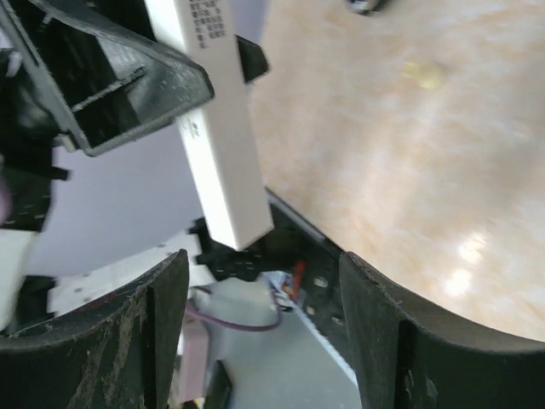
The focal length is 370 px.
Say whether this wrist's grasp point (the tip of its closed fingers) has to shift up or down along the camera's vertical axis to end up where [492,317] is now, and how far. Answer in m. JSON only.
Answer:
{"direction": "down", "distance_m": 0.073}

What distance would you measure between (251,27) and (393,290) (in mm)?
686

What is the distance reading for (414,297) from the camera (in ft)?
0.318

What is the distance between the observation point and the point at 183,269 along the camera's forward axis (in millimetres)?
134

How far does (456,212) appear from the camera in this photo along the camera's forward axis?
0.334m

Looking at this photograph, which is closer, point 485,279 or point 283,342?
point 485,279

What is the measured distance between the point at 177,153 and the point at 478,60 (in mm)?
553

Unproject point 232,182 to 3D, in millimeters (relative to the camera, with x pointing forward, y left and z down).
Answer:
(180, 20, -11)

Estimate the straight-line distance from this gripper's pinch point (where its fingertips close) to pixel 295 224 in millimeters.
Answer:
400

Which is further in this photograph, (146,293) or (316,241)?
(316,241)

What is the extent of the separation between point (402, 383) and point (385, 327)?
0.048 ft

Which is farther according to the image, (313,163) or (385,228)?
(313,163)

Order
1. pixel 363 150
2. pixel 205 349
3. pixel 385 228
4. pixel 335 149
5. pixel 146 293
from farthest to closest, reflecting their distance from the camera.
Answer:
1. pixel 205 349
2. pixel 335 149
3. pixel 363 150
4. pixel 385 228
5. pixel 146 293

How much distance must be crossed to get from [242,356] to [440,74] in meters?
0.579

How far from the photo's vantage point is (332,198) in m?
0.486

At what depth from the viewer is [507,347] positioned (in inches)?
2.21

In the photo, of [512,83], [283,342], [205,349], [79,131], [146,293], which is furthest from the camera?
[205,349]

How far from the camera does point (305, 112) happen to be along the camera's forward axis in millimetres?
539

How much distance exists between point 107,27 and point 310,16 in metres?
0.441

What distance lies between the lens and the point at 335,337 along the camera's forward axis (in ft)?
1.514

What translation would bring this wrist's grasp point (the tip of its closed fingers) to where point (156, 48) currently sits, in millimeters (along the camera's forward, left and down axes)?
(3, 44, -86)

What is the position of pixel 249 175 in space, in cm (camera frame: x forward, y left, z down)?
(18.7, 1.2, -1.4)

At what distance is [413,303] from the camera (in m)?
0.092

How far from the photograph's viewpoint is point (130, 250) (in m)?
0.765

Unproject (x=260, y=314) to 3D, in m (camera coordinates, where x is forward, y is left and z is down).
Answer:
(0.636, 0.021, 0.191)

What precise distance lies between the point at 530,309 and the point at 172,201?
2.096ft

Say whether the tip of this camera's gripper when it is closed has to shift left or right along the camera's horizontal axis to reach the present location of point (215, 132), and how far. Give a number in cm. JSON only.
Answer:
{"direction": "left", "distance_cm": 2.3}
